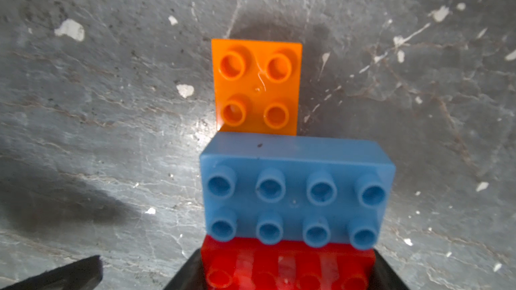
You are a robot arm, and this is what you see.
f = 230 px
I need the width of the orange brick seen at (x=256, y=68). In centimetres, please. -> 3.1 cm wide.
